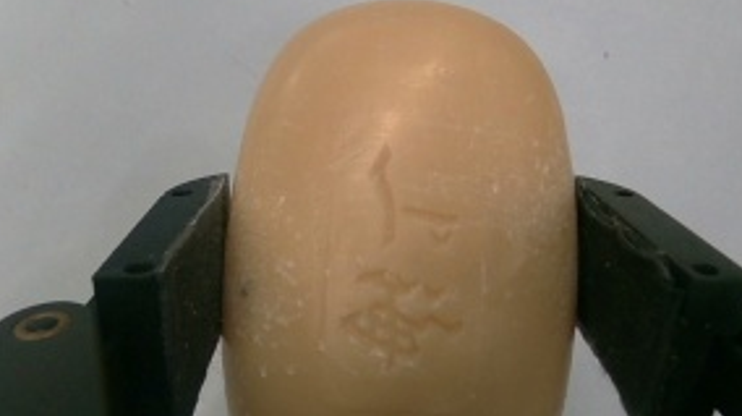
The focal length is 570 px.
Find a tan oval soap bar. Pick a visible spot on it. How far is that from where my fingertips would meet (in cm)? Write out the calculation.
Where the fingertips would meet: pixel (385, 205), depth ~ 10.8 cm
Tan oval soap bar: pixel (401, 249), depth ~ 8.2 cm
Ahead = object depth - fingertip depth = 8.2 - 10.8 = -2.6 cm
Right of the fingertips ~ 0.1 cm
Down from the fingertips ~ 0.7 cm
Total distance = sqrt(ahead**2 + right**2 + down**2) = sqrt((-2.6)**2 + 0.1**2 + 0.7**2) = 2.7 cm
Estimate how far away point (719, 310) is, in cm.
7.2
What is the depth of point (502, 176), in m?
0.087
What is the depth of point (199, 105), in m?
0.166
